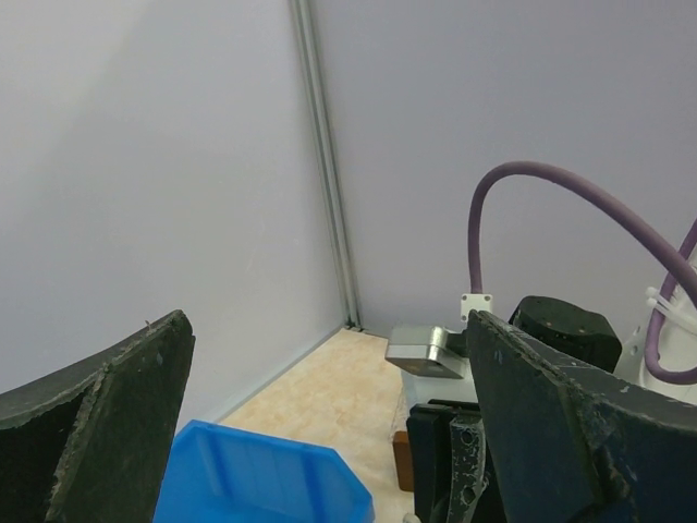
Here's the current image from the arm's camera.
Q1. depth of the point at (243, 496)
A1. around 23.0 in

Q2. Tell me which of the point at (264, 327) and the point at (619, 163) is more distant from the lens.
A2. the point at (264, 327)

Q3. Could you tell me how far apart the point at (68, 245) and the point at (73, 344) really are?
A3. around 5.1 in

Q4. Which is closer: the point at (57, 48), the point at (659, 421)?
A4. the point at (659, 421)

